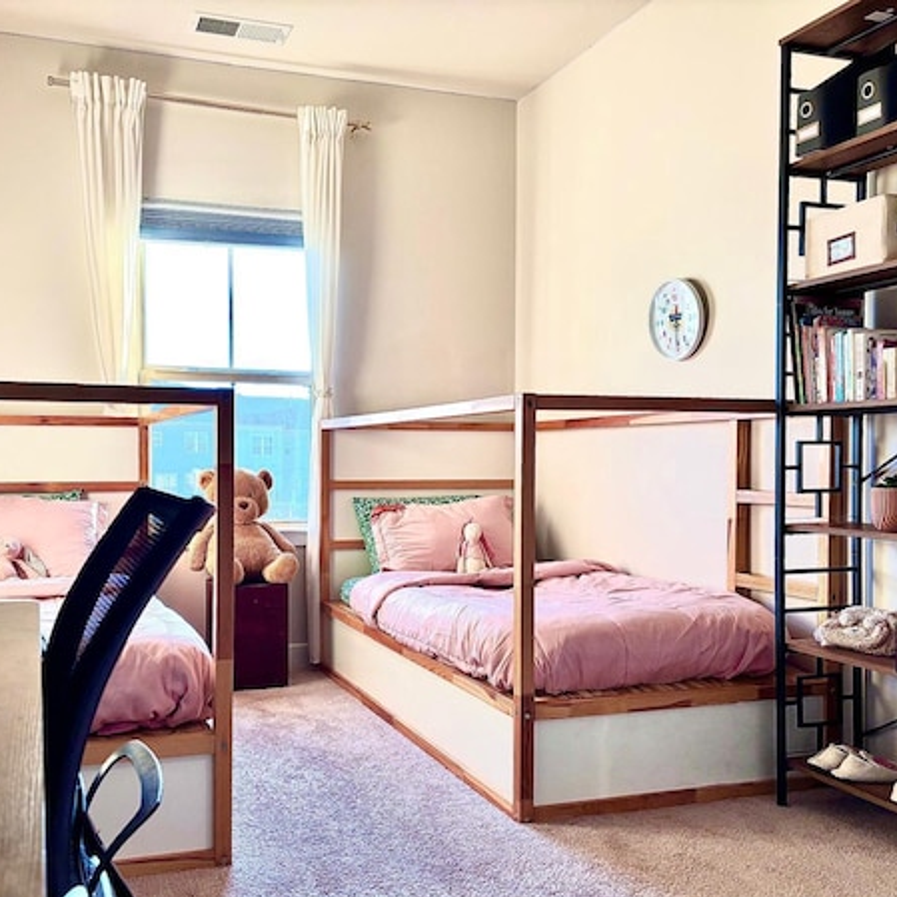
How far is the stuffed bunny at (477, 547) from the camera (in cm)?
416.0
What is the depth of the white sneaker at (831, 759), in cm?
263.3
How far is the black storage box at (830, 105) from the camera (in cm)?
263.1
